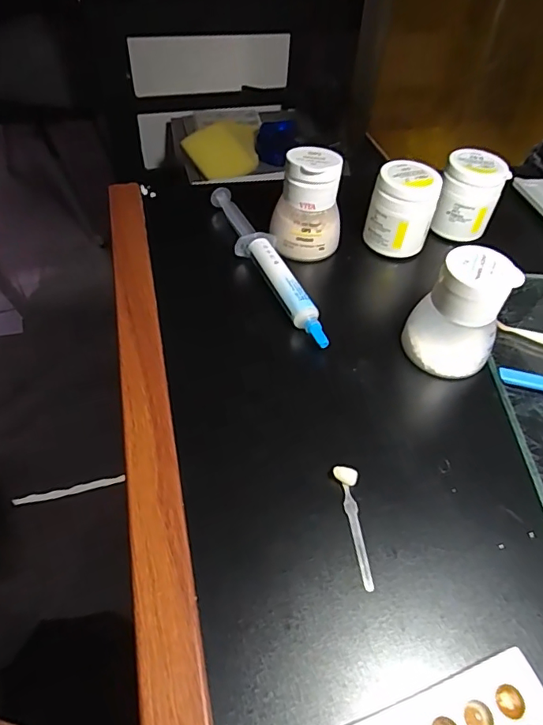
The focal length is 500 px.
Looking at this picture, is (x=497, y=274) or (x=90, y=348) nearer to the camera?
(x=497, y=274)

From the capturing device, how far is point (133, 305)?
313 mm

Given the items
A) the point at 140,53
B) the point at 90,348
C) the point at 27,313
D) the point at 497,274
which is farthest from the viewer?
the point at 27,313

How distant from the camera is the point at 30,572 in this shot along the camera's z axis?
94.4 cm

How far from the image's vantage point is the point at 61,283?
61.57 inches

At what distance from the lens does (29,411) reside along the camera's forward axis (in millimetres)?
1242

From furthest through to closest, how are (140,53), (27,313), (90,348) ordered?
(27,313), (90,348), (140,53)

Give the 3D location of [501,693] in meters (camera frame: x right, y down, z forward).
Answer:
(0.084, 0.121, 0.185)

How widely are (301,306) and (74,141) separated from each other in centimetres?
140.9

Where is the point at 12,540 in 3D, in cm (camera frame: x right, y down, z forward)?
(-50.1, 34.4, 97.3)

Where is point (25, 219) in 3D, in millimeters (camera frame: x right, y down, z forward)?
(-847, -493, 1735)

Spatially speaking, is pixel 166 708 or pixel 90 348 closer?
pixel 166 708

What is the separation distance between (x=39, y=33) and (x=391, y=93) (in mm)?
817

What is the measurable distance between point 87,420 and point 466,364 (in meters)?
1.108

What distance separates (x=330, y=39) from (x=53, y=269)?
3.558 ft

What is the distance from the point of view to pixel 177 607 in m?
0.200

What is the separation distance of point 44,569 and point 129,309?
83.9cm

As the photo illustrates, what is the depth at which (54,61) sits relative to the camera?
1.216 metres

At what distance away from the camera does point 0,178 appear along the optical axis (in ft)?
6.144

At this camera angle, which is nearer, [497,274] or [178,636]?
[178,636]

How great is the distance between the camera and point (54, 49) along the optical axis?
118.3cm

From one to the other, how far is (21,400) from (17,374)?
0.324 feet

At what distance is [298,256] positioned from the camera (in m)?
0.353
